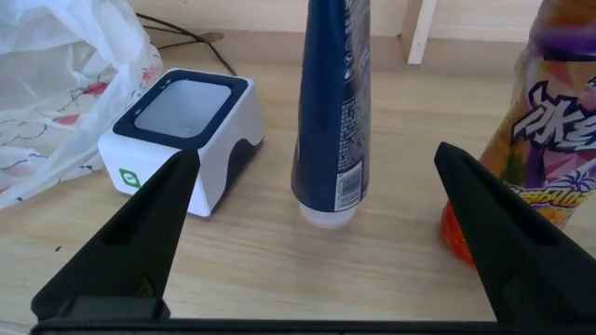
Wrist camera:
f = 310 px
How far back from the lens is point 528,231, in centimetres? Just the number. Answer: 8.3
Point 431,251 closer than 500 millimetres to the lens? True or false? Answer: true
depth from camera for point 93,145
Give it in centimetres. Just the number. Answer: 30.0
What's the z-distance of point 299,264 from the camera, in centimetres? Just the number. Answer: 22.9
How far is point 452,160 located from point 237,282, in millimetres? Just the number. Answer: 171
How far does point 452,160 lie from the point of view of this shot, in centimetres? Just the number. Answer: 11.0
